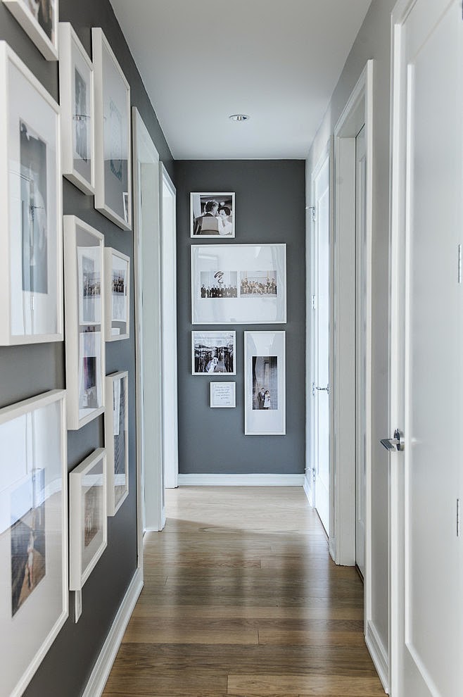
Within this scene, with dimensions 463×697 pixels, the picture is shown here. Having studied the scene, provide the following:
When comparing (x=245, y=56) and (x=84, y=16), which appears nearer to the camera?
(x=84, y=16)

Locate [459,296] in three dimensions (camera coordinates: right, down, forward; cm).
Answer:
(54, -12, 148)

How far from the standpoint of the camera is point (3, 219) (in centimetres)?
126

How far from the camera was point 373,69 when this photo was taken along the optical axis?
2.43m

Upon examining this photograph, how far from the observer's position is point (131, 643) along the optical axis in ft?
8.46

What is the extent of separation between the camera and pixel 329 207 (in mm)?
3553

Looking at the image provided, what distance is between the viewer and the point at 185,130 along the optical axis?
166 inches

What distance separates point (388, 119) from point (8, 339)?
1.56 metres

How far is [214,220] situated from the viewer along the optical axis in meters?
5.03

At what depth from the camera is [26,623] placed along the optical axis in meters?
1.41

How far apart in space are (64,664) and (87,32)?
6.68ft

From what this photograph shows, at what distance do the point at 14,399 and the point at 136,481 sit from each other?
179cm

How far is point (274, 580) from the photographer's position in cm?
322

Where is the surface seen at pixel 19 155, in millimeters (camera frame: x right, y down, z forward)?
(-455, -415, 1338)

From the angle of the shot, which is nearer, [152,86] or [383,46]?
[383,46]

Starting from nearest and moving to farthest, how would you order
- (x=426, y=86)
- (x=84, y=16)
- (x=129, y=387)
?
1. (x=426, y=86)
2. (x=84, y=16)
3. (x=129, y=387)

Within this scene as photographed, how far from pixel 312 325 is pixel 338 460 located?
4.85ft

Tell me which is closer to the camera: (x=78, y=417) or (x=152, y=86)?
(x=78, y=417)

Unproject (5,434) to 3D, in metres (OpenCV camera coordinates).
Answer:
(-0.47, 0.18, 1.29)

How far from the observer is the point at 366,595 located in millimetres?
2510

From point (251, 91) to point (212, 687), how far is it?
2944 millimetres

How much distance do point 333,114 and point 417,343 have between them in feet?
6.81

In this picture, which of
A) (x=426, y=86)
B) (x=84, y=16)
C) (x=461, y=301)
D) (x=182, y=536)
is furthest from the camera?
(x=182, y=536)
